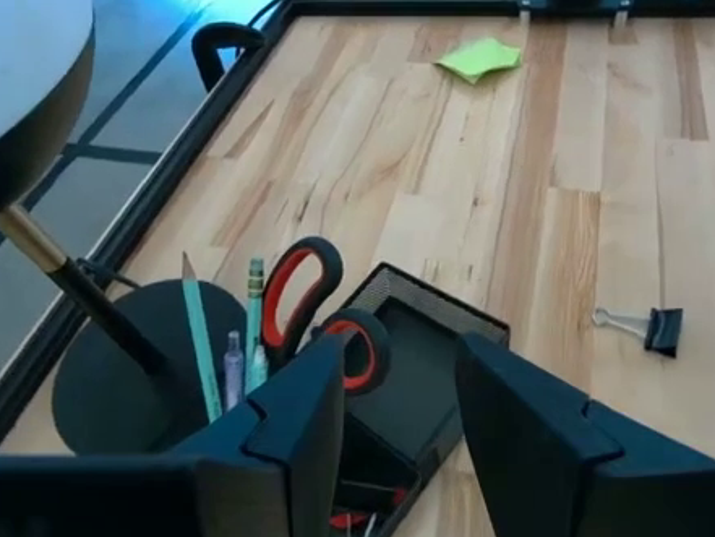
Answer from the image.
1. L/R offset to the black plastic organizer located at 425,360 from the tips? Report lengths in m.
Right: 0.039 metres
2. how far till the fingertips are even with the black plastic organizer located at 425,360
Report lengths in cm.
23.2 centimetres
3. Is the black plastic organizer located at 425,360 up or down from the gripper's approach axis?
Down
